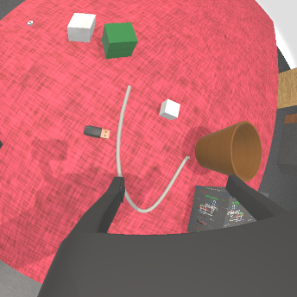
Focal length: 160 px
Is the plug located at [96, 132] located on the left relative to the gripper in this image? Yes
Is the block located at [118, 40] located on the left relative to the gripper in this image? Yes
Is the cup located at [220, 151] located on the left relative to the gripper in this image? No
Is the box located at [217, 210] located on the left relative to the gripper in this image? No
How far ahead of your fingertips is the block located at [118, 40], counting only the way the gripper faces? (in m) Something like 0.105 metres.
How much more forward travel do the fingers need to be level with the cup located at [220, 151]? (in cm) 6.6 centimetres or so.
